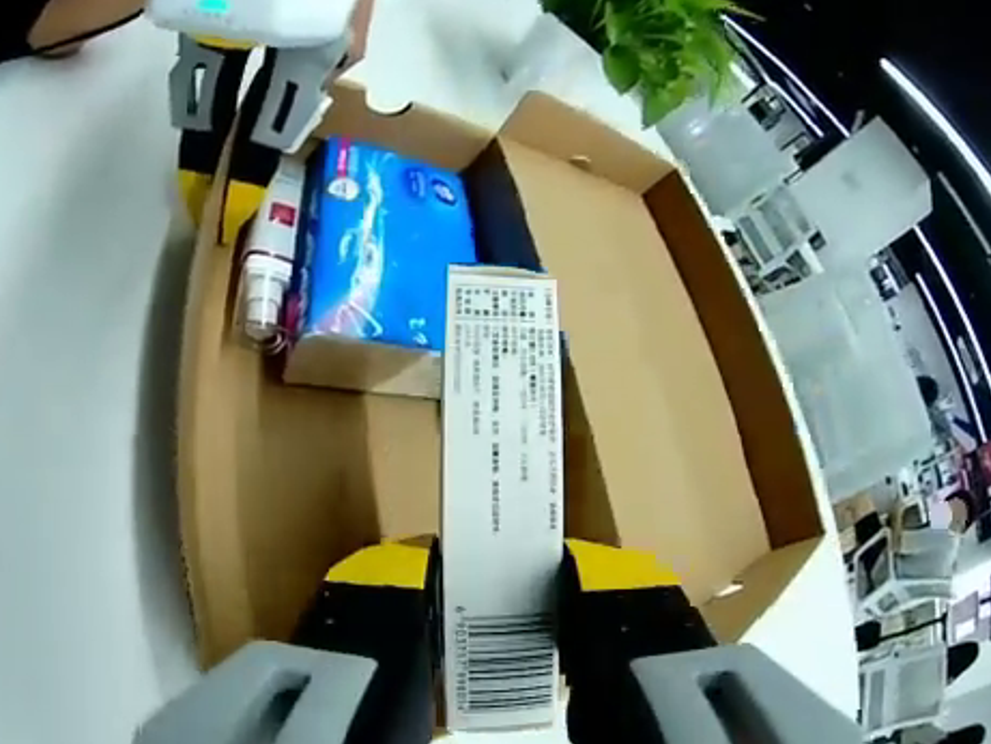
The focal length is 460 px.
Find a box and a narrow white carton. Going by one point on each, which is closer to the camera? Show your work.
Box: at (390, 224), depth ≈ 22.5 cm
Narrow white carton: at (504, 411), depth ≈ 10.0 cm
Depths: 10.0 < 22.5
Closer to the camera: narrow white carton
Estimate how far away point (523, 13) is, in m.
0.981
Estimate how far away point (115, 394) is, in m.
0.158
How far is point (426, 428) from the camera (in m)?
0.251
